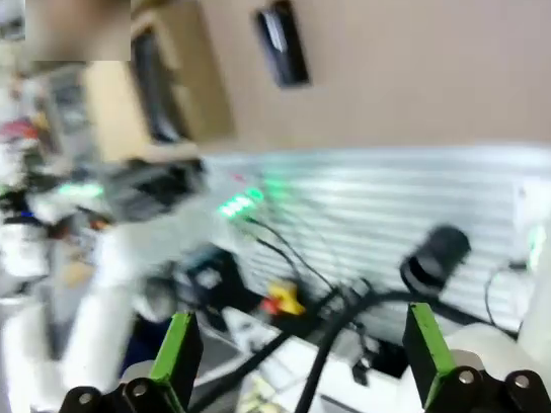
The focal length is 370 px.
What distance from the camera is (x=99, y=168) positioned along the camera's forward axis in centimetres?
206.8

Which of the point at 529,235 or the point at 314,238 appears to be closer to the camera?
the point at 529,235

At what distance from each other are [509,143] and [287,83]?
275mm

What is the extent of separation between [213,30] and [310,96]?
0.220 meters

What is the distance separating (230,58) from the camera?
0.553 m

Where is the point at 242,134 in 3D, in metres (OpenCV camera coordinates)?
(-0.055, -0.122, 0.612)

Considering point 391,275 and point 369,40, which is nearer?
point 369,40

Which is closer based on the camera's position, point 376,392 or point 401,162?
point 401,162

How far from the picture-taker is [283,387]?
3.492 ft

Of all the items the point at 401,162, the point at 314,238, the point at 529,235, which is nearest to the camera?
the point at 529,235

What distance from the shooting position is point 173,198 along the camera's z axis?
256.5 centimetres

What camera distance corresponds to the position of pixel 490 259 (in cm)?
51.0

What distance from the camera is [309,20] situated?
41.6 cm

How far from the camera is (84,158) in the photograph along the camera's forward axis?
2.137 metres

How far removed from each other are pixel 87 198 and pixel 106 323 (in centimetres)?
165.4

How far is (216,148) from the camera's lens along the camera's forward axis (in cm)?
68.9

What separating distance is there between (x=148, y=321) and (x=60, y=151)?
1452 mm

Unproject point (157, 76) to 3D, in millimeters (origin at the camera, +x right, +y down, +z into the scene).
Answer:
(-201, -223, 584)

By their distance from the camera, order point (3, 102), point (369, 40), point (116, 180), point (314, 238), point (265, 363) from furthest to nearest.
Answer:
point (3, 102) → point (116, 180) → point (265, 363) → point (314, 238) → point (369, 40)

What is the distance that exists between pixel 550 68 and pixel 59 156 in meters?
2.375

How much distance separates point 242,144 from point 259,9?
0.234 metres

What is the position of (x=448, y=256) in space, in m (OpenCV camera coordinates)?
(0.261, 0.074, 0.513)

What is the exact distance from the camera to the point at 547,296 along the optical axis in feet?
0.931
